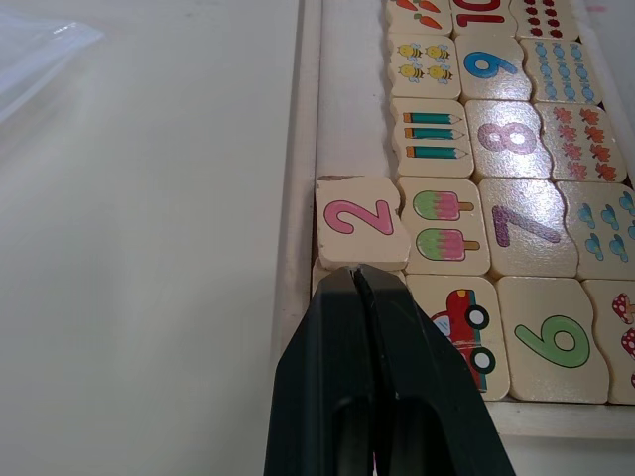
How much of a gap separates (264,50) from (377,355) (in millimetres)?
145

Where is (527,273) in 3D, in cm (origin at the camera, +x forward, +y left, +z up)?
(12.1, -6.5, -1.1)

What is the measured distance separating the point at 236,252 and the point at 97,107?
0.281ft

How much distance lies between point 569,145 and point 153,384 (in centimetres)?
16.2

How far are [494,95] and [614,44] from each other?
74mm

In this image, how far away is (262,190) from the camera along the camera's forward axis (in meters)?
0.137

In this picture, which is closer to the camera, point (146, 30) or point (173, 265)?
point (173, 265)

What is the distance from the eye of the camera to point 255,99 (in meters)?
0.155

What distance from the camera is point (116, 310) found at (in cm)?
11.9

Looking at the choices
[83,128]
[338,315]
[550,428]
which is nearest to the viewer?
[338,315]

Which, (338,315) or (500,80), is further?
(500,80)

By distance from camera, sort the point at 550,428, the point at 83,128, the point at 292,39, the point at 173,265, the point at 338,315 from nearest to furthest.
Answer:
1. the point at 338,315
2. the point at 550,428
3. the point at 173,265
4. the point at 83,128
5. the point at 292,39

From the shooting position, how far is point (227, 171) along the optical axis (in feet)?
0.462

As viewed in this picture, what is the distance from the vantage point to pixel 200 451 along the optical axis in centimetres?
10.3

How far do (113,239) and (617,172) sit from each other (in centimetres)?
17.7

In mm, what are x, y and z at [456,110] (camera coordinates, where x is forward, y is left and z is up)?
(148, -53, 48)

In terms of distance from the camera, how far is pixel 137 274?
0.406 feet

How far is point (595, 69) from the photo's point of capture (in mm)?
164

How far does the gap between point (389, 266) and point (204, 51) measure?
123 millimetres

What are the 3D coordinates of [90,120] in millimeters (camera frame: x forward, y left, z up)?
(149, 87, 45)

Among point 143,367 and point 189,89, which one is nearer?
point 143,367

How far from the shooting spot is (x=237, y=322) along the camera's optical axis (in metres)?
0.117

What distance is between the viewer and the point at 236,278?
123 millimetres
